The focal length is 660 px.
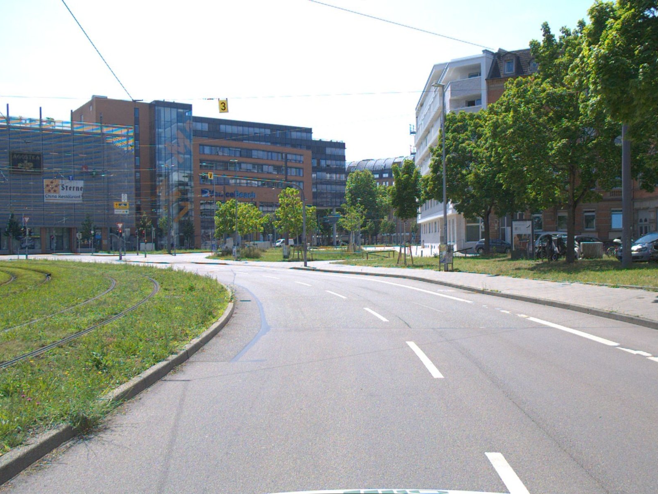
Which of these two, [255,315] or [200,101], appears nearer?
[255,315]

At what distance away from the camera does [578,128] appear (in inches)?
1081

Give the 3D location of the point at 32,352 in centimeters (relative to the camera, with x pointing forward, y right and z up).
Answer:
(776, -338, -115)

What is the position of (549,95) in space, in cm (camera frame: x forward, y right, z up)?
(2836, 956, 626)

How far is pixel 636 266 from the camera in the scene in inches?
978

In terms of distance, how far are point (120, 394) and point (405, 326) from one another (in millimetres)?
7549

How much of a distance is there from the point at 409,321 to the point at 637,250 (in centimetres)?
1961

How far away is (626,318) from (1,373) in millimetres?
11881

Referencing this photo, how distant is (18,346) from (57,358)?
1297 mm

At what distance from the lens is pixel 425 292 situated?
2235cm

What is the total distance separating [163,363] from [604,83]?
10277 mm

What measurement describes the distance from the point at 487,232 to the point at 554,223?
640 cm

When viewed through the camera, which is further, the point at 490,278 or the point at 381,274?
the point at 381,274

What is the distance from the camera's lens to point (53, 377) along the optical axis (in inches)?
260

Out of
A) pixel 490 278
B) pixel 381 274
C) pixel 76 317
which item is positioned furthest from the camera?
pixel 381 274

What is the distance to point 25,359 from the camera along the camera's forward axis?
25.4ft

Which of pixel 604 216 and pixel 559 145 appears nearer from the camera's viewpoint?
pixel 559 145

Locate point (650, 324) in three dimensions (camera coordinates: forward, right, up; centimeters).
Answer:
(1281, 633, -145)

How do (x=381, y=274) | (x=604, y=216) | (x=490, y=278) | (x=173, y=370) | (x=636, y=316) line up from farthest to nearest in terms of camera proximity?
(x=604, y=216) → (x=381, y=274) → (x=490, y=278) → (x=636, y=316) → (x=173, y=370)

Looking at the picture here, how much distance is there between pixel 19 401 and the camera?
550 cm

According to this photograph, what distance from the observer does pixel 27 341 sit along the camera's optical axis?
30.8 feet

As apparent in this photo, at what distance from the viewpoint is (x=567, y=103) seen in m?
28.4

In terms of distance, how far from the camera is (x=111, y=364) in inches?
289
